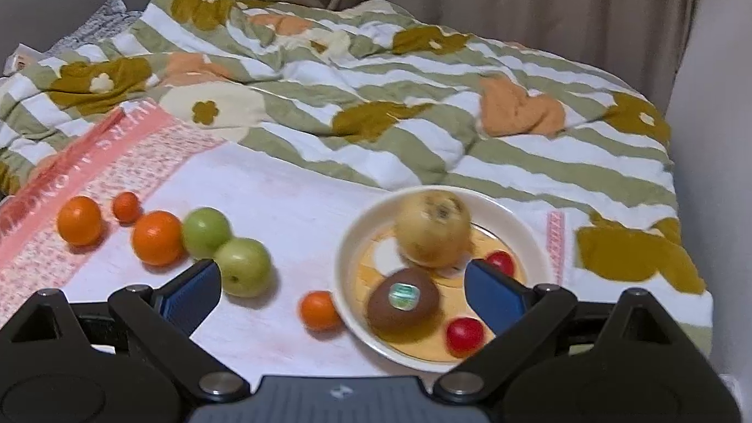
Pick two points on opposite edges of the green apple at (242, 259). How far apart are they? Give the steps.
Real size ≈ 5.4 cm
Edges: (237, 238), (252, 297)
Size in pixels = √((252 - 237)² + (297 - 238)²) = 61 px
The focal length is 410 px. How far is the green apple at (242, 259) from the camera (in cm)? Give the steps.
Distance = focal length × real size / size in pixels = 410 × 5.4 / 61 = 36.3 cm
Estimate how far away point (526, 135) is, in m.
0.841
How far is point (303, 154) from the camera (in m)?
0.832
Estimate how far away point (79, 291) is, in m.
0.360
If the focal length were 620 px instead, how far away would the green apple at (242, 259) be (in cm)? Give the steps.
Distance = focal length × real size / size in pixels = 620 × 5.4 / 61 = 54.9 cm
